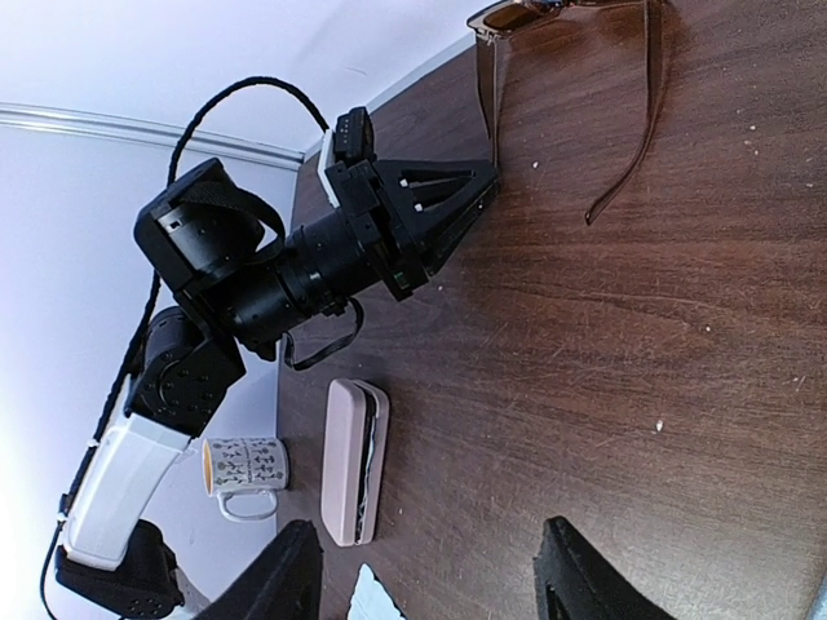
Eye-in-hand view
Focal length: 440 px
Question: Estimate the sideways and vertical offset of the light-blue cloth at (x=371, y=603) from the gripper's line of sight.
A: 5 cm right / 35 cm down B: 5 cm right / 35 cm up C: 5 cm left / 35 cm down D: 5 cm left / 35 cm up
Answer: C

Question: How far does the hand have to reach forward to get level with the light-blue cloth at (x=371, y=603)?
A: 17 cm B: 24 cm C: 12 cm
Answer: A

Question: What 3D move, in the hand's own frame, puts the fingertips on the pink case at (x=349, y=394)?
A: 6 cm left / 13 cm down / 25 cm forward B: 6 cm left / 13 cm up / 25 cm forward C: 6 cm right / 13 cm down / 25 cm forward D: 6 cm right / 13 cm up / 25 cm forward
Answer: A

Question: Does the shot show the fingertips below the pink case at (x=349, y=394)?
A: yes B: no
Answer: A

